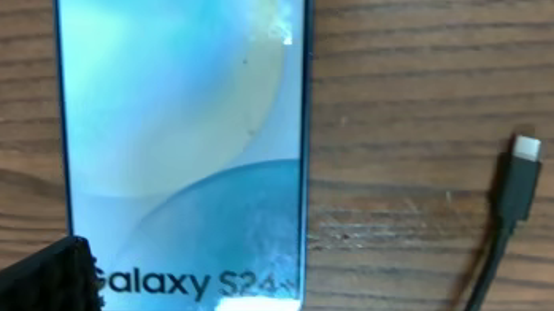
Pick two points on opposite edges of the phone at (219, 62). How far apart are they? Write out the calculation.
Actual span ≈ 7.3 cm
Edge pixels: (60, 59), (309, 64)
Apparent span = sqrt((309 - 60)^2 + (64 - 59)^2) = 249 px
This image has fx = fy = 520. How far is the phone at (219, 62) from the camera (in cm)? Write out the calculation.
Depth = focal length * actual span / apparent span = 520 * 7.3 / 249 = 15.2 cm
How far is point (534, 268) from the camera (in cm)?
18.0
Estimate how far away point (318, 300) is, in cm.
17.9
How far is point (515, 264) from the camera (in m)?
0.18
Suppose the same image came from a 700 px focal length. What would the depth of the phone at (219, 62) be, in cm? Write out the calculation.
Depth = focal length * actual span / apparent span = 700 * 7.3 / 249 = 20.5 cm
